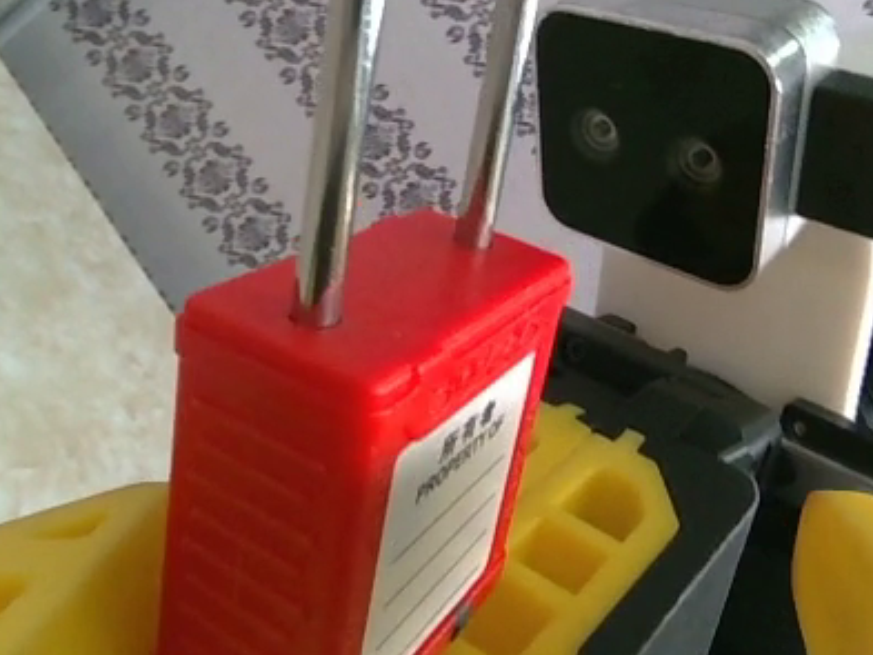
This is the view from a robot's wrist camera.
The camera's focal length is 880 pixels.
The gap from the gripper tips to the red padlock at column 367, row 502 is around 3.1 cm.
